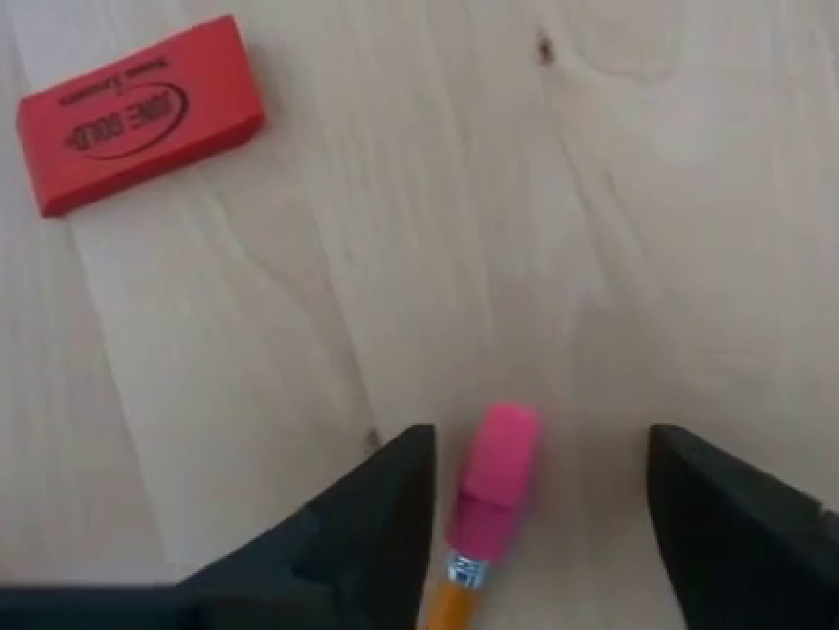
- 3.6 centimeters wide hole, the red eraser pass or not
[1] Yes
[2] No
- [1] Yes
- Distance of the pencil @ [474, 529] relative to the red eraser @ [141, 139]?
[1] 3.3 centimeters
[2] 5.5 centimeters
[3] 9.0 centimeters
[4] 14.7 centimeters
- [3] 9.0 centimeters
